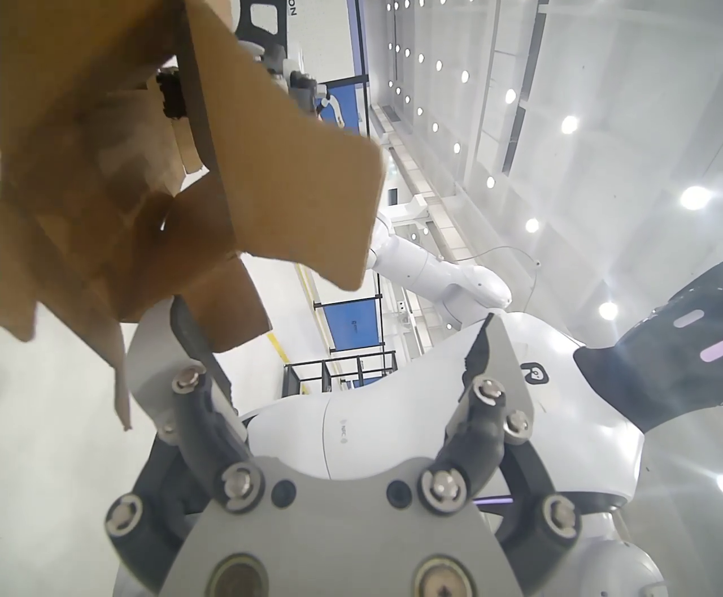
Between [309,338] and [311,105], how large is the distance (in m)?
3.91

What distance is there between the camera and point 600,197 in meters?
3.06

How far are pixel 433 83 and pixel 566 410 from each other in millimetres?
7082

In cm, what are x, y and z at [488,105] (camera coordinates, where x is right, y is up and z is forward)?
(240.8, 330.5, 431.5)

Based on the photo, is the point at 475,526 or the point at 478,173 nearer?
the point at 475,526

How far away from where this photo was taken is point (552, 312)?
4092mm

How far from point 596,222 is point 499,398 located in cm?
451.6

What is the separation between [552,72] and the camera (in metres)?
3.11

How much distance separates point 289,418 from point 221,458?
482 millimetres

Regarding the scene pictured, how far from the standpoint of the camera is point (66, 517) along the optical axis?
0.610 feet

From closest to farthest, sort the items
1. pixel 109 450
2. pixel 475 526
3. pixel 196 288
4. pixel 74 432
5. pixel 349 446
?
pixel 475 526 → pixel 196 288 → pixel 74 432 → pixel 109 450 → pixel 349 446

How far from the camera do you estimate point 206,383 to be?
0.08 m

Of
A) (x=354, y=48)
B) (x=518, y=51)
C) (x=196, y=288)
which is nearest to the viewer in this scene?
(x=196, y=288)

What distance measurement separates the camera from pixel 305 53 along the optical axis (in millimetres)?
2181

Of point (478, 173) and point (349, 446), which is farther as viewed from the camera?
point (478, 173)

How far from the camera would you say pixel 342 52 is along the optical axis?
7.174 ft

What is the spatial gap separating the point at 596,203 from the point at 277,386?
14.008 ft

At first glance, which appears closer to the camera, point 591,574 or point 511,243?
point 591,574

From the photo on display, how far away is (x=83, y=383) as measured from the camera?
0.23m

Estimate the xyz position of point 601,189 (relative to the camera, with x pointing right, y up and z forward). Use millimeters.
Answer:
(3072, 1361, 3024)

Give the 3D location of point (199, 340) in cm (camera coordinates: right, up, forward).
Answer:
(-5.3, -1.4, 9.8)

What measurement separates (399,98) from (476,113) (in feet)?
8.27

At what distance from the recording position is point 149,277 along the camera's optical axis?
12.6 centimetres
